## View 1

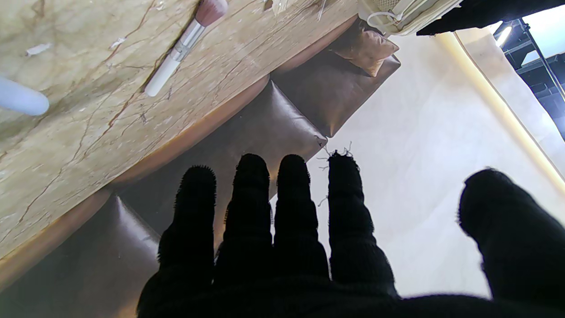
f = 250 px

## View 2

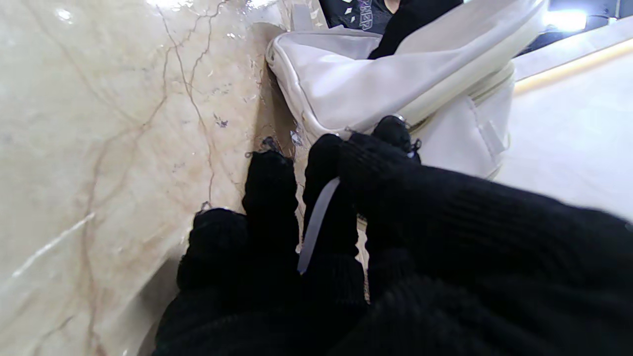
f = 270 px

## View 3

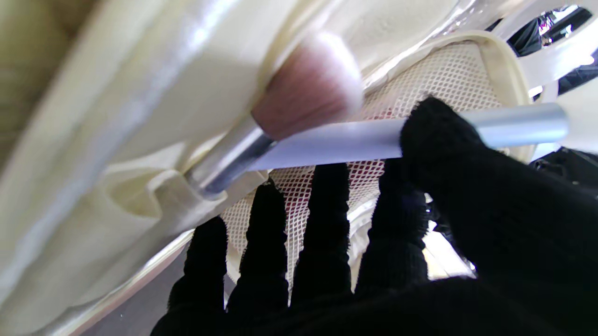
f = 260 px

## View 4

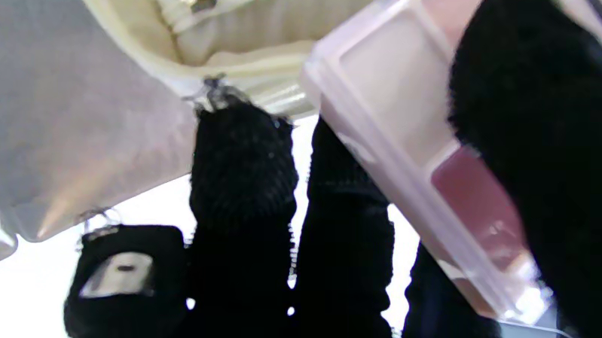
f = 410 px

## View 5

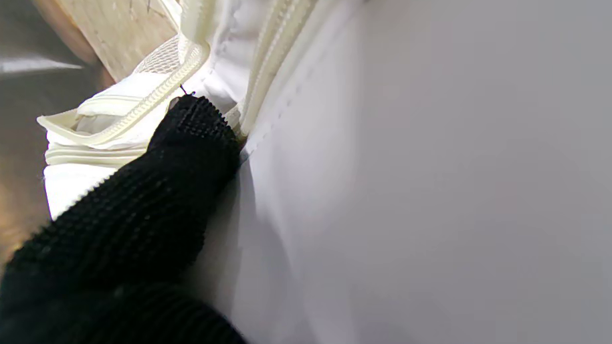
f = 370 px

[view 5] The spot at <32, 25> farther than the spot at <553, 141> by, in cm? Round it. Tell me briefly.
46 cm farther.
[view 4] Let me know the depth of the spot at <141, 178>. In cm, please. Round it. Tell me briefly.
Approximately 38 cm.
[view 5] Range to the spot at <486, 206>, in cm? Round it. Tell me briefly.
It's roughly 6 cm from the lens.
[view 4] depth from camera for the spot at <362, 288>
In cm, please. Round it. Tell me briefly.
Around 12 cm.
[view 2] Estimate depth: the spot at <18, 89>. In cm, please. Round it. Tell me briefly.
I'd estimate 8 cm.
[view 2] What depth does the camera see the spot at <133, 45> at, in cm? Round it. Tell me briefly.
12 cm from the camera.
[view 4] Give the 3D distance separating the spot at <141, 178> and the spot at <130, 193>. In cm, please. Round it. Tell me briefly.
Approximately 2 cm.
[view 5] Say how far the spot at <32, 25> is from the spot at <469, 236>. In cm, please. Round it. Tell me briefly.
~65 cm
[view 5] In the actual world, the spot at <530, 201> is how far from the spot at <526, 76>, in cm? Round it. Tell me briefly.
Estimated: 2 cm.
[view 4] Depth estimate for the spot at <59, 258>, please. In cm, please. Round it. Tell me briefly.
It's about 32 cm away.
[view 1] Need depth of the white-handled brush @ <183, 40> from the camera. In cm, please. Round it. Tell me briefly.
21 cm, roughly.
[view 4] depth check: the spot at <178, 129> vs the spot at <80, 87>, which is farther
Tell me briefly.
The spot at <178, 129>, by depth.
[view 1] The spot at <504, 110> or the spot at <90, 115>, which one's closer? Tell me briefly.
The spot at <90, 115>, by the look of it.
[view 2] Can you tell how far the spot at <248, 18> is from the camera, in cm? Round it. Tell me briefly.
I'd estimate 26 cm.
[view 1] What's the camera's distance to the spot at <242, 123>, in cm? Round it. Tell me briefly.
54 cm, roughly.
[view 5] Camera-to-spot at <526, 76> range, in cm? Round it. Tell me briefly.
Roughly 6 cm.
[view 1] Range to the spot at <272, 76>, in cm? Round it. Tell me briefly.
Roughly 60 cm.
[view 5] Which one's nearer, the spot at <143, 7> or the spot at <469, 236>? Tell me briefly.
The spot at <469, 236>, by the look of it.
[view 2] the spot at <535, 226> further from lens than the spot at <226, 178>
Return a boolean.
False
